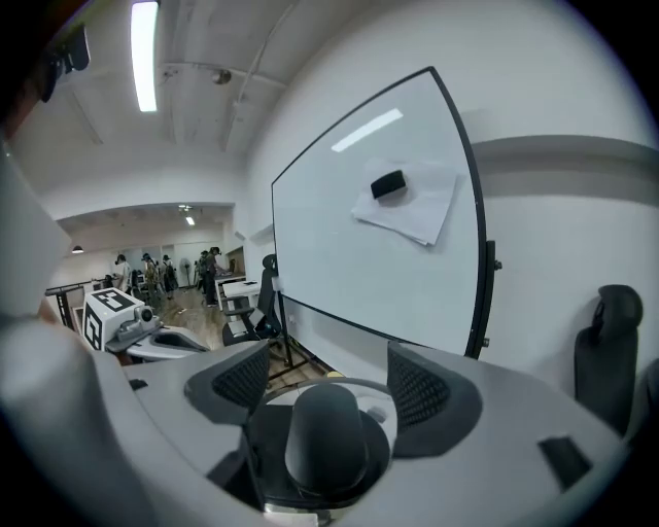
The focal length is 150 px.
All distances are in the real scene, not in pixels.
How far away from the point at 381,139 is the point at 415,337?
64.3cm

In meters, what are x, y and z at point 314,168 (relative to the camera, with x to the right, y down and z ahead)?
(-0.069, -0.484, 0.678)

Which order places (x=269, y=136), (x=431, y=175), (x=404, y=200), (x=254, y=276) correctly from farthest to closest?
(x=254, y=276) → (x=269, y=136) → (x=404, y=200) → (x=431, y=175)

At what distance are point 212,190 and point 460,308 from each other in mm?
3138

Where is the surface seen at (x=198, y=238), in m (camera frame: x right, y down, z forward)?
(-3.545, -0.807, 3.461)

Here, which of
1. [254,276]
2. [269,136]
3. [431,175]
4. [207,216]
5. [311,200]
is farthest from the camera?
[207,216]

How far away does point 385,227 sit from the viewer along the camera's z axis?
0.461 metres

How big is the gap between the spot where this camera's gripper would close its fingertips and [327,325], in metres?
1.251

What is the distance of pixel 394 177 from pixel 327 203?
0.326 metres

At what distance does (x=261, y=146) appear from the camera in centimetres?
170.1

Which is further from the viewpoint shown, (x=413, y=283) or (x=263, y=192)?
(x=263, y=192)

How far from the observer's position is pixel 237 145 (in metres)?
2.003

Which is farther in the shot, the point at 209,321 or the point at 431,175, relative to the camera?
the point at 209,321

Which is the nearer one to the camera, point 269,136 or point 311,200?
point 311,200

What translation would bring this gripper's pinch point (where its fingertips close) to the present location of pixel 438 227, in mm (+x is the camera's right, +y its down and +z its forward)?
(284, -154, 235)

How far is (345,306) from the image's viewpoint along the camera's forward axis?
650 mm

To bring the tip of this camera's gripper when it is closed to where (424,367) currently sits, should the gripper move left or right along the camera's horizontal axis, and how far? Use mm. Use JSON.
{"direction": "right", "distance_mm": 47}

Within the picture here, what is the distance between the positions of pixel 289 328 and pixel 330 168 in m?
1.852

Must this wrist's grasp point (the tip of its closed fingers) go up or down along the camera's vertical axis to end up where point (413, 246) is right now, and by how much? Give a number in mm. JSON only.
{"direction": "up", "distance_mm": 113}

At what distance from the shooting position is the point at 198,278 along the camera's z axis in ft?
11.341

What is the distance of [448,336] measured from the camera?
34.8 centimetres

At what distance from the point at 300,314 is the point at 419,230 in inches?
58.46

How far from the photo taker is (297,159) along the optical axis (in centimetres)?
78.7

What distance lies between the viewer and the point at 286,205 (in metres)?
0.929

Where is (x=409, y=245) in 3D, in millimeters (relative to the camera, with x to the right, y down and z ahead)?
(230, -64, 413)

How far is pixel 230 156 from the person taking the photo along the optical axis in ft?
7.069

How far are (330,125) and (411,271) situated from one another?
38.18 inches
